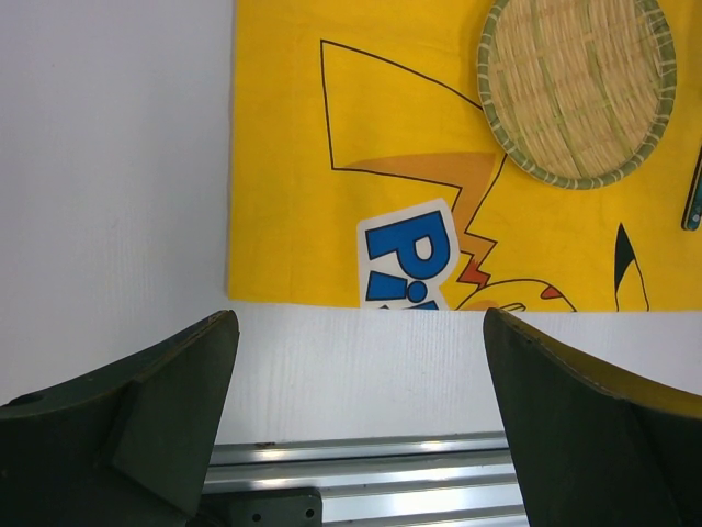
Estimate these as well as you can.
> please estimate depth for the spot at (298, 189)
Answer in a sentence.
From the lens, the spot at (298, 189) is about 313 mm away.
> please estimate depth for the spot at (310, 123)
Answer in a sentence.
From the lens, the spot at (310, 123) is about 311 mm away.
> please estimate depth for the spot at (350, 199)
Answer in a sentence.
From the lens, the spot at (350, 199) is about 322 mm away.
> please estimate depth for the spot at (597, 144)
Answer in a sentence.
From the lens, the spot at (597, 144) is about 351 mm away.
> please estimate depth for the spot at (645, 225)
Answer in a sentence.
From the lens, the spot at (645, 225) is about 380 mm away.
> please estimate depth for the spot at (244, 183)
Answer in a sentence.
From the lens, the spot at (244, 183) is about 304 mm away.
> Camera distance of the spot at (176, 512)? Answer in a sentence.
The distance between the camera and the spot at (176, 512) comes out to 101 mm.
